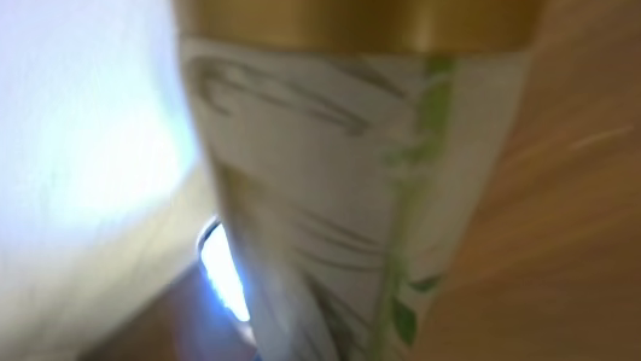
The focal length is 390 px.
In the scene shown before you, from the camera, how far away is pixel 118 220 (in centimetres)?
38.0

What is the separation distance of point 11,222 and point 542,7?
434mm

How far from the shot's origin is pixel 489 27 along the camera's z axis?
0.823ft

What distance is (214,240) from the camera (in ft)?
1.088

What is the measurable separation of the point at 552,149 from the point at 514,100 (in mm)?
40

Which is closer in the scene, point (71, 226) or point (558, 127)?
point (558, 127)

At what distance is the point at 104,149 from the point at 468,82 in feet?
0.851

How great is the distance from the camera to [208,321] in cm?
48.9

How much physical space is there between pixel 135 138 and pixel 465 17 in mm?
241

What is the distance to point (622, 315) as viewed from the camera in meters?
0.203

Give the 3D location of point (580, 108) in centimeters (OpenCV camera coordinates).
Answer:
(15.0, -4.2, 22.6)

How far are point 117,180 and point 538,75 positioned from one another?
321 mm

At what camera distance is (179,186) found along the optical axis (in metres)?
0.361

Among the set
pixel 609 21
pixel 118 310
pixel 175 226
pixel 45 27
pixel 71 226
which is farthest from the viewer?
pixel 118 310

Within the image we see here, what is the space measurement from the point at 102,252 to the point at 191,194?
0.140 m

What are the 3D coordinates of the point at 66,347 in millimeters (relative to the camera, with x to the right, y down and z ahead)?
(-472, 310, 714)

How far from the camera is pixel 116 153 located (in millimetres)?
294

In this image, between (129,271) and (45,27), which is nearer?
(45,27)

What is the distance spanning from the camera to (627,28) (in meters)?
0.214

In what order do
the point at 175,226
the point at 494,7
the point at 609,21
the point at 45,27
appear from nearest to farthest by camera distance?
the point at 45,27, the point at 609,21, the point at 494,7, the point at 175,226

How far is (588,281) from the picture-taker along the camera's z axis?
216 millimetres

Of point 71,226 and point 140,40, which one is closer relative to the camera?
point 140,40

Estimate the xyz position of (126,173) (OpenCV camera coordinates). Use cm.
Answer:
(-15.9, -0.6, 31.8)
